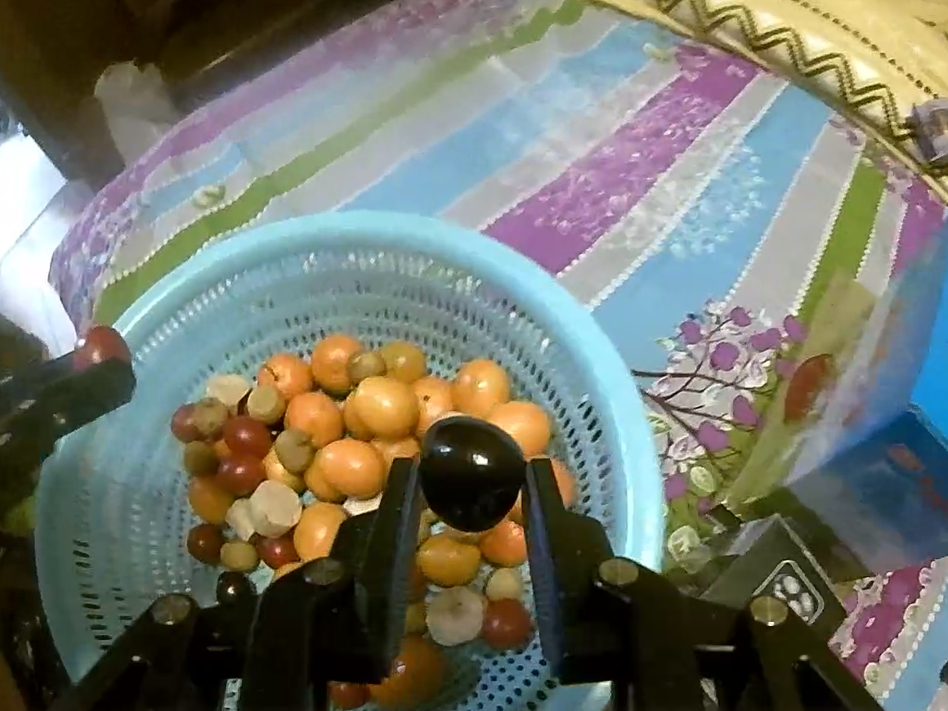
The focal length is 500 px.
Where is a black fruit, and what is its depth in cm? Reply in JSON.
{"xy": [472, 480], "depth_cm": 11.1}
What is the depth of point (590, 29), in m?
0.556
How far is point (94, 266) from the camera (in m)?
0.441
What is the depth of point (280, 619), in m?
0.065
